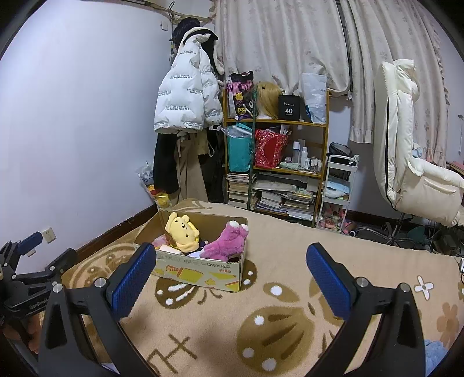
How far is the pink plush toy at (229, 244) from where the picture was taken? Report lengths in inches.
13.0 inches
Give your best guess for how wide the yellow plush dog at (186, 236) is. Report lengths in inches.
2.5 inches
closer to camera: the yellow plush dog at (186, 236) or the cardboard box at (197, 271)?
The cardboard box
